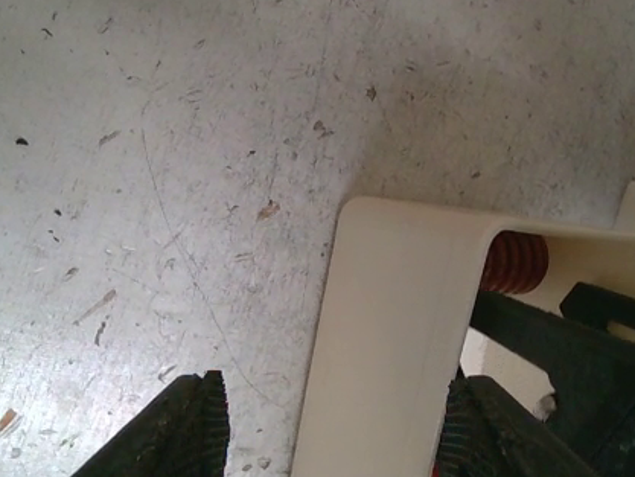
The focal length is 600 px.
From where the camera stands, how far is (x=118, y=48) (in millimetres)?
157

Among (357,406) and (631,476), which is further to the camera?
(357,406)

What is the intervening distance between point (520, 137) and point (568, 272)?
6.1cm

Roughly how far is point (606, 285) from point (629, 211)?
0.098 meters

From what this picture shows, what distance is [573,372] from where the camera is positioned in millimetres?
139

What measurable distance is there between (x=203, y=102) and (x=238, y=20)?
2.7cm

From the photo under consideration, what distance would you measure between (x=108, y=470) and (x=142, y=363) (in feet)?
0.411

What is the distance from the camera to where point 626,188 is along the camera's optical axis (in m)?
0.307

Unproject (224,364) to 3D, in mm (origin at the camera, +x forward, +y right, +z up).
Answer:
(200, -30, -41)

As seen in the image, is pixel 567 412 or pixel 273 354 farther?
pixel 273 354

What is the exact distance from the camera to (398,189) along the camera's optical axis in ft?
0.727

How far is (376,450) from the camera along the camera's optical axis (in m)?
0.179

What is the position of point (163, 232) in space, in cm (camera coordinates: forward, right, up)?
(17.7, -4.5, 0.2)

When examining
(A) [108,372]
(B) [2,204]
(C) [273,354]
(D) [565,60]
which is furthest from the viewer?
(D) [565,60]

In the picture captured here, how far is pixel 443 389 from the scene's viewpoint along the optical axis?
0.156 metres

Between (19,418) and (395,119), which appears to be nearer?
(19,418)

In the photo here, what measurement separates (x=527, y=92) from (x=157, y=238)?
167 mm

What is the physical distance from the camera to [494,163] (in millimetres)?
247

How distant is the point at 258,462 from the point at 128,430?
156 mm

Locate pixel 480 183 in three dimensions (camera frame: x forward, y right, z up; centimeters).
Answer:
(24.6, 6.8, 2.3)

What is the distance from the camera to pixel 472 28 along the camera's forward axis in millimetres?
223

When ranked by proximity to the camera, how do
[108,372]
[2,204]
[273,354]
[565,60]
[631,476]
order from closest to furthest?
1. [631,476]
2. [2,204]
3. [108,372]
4. [273,354]
5. [565,60]

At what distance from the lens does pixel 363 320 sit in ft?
0.625
